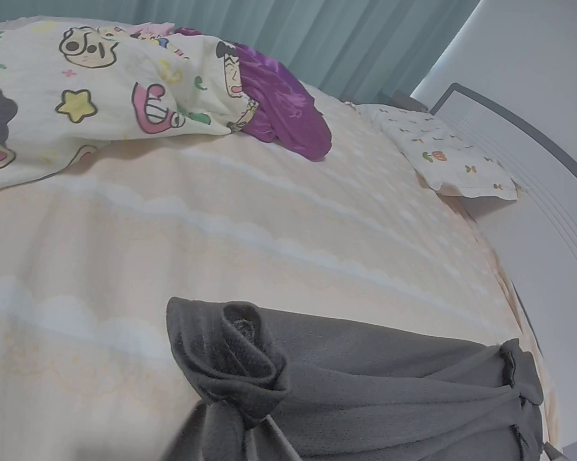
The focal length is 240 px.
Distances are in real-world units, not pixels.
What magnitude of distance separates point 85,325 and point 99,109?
0.406ft

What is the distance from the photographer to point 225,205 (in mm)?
157

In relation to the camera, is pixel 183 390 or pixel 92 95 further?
pixel 92 95

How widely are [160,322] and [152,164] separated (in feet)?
0.374

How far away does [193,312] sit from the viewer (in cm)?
8.9

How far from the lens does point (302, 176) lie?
0.251m

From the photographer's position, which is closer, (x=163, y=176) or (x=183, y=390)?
(x=183, y=390)

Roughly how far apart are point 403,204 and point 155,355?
420 mm

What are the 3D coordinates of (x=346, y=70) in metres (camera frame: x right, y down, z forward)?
(0.379, -0.952, 1.355)

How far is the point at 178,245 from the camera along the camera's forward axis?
11.5 centimetres

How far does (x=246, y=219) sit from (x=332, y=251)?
7.1 cm

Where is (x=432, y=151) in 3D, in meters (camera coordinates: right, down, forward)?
(0.455, -0.255, 0.728)

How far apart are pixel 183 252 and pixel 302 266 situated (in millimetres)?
76

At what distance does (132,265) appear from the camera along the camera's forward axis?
0.306 feet

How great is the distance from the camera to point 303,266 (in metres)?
0.156

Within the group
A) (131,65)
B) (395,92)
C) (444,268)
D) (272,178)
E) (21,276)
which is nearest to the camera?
(21,276)

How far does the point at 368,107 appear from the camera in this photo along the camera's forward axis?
105.0 centimetres

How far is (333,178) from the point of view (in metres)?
0.294

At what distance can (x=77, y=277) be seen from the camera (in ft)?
0.244

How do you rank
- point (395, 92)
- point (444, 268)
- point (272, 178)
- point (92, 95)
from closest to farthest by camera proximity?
point (92, 95)
point (272, 178)
point (444, 268)
point (395, 92)

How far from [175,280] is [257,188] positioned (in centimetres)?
10.9

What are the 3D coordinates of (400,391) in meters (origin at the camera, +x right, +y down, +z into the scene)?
(0.075, 0.093, 0.125)

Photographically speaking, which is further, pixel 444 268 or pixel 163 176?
pixel 444 268
